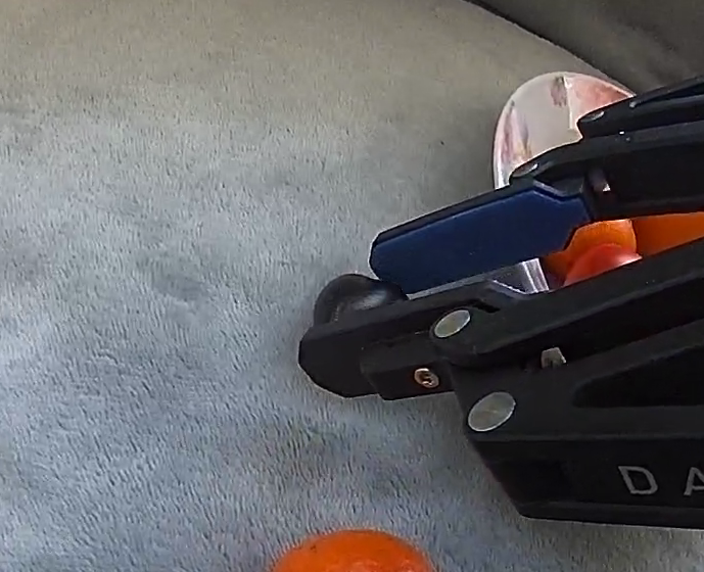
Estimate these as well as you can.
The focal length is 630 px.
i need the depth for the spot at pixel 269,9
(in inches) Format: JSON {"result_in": 8.2}
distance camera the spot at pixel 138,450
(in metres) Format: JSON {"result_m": 0.124}
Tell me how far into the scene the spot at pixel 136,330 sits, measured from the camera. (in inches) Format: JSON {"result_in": 5.4}
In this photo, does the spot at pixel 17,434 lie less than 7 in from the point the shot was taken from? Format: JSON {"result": true}
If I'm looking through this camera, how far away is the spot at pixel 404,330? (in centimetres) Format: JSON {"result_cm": 12.0}
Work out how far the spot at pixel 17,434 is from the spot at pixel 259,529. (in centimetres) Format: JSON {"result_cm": 5.6}
